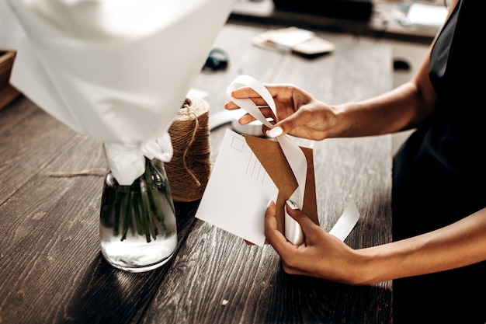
### Could you estimate how far the glass vase is from the camera, in cm? No need to be exact.
100 cm.

### Could you estimate how far the brown kraft paper envelope at pixel x=285, y=176 is from the camera, in cm? No need to be exact.
112 cm.

### Teleop here, how wide is the glass vase so I can set the jaws, in cm? No need to be exact.
11 cm.

### What's the overall length of the glass vase, in cm? No need to be exact.
17 cm.

